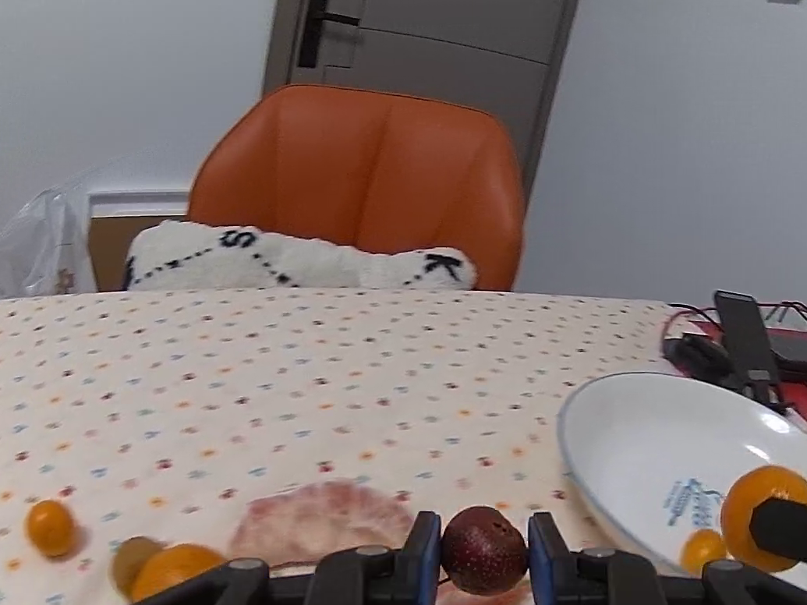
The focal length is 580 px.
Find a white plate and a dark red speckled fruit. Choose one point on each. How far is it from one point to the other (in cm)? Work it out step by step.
White plate: pixel (652, 429), depth ≈ 37.6 cm
Dark red speckled fruit: pixel (484, 550), depth ≈ 14.0 cm
Difference in the image plane ≈ 11.0 cm
Depth difference = 37.6 − 14.0 = 23.6 cm
Straight-line distance = √(difference in the image plane² + depth difference²) = √(11.0² + 23.6²) = 26.0 cm
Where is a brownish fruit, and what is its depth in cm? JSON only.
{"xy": [133, 558], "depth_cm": 19.5}
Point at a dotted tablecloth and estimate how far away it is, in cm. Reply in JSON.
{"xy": [262, 398], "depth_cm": 34.2}
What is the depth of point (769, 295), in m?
1.065
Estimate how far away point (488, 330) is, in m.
0.495
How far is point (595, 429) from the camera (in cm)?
34.8
